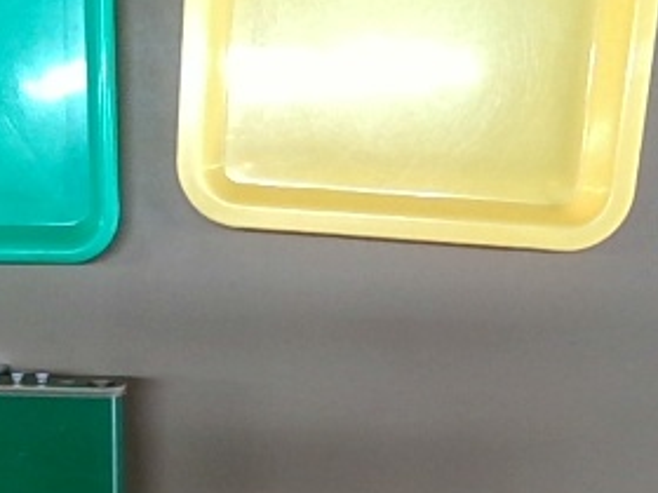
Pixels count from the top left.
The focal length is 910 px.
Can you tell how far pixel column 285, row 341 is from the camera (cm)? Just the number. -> 56.1
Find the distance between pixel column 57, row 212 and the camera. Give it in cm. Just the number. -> 55.0
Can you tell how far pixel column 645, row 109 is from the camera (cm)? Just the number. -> 53.7
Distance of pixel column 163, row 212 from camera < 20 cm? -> No.
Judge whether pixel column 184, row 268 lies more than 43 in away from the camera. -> No.
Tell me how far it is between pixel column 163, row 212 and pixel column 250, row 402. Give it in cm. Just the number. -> 12.9
